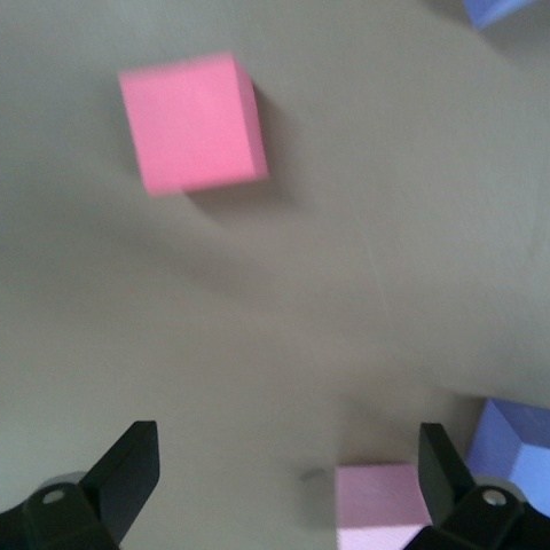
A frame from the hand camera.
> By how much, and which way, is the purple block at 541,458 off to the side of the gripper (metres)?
0.151 metres right
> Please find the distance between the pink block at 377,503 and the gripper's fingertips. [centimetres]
18.1 centimetres
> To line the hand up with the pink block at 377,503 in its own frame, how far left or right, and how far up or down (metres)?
0.053 metres right / 0.107 metres down
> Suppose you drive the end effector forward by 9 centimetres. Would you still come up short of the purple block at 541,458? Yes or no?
yes
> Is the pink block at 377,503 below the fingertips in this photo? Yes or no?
yes
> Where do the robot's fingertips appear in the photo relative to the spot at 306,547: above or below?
above
